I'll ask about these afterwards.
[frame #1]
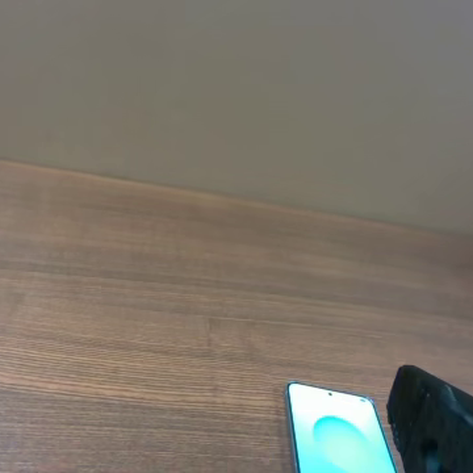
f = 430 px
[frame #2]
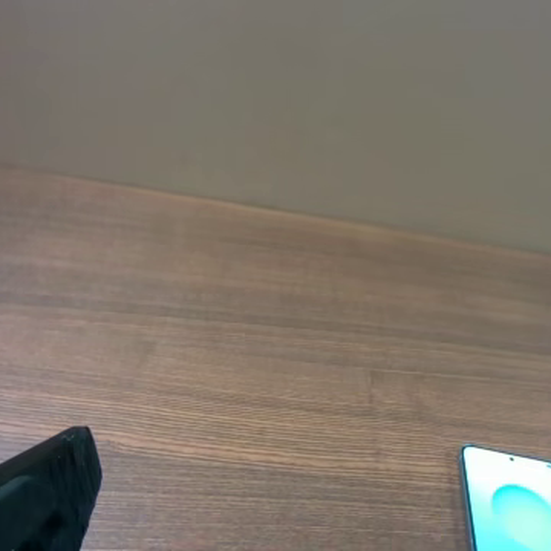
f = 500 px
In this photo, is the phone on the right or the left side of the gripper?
right

